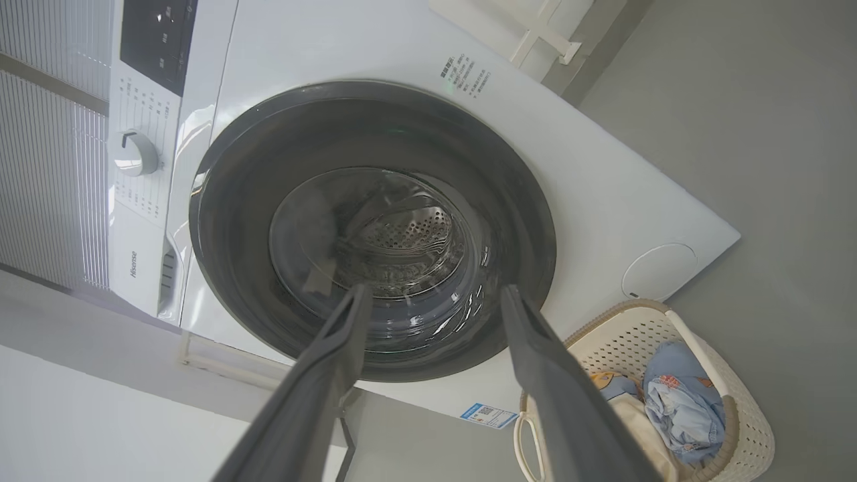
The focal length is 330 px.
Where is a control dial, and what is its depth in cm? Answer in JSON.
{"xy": [137, 153], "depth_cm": 38.4}
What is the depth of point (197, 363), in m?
1.848
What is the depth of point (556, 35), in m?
1.051
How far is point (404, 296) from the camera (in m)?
0.573
